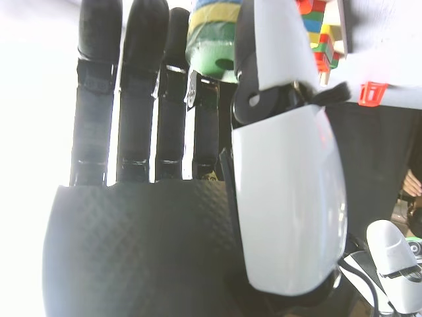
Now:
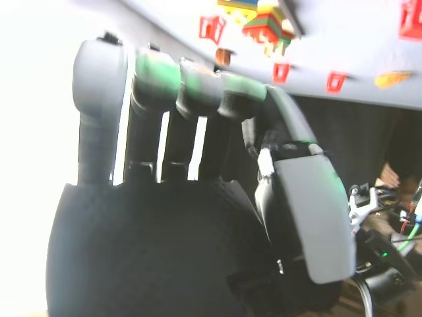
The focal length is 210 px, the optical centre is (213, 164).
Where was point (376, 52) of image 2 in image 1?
out of view
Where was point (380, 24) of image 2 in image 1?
out of view
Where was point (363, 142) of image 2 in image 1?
[385, 143]
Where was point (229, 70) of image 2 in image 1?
hidden
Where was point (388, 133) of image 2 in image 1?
[413, 131]
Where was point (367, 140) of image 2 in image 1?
[390, 141]
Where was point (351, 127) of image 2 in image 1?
[371, 128]
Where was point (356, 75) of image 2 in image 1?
[399, 85]
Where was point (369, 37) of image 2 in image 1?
out of view
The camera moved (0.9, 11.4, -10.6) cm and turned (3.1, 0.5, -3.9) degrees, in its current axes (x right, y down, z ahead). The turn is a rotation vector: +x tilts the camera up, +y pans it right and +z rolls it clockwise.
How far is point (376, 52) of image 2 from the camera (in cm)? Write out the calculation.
Same point in image 1: out of view, so can't triangulate
Estimated depth: about 37.0 cm
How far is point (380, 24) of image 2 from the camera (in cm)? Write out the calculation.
Same point in image 1: out of view, so can't triangulate
Estimated depth: about 29.1 cm
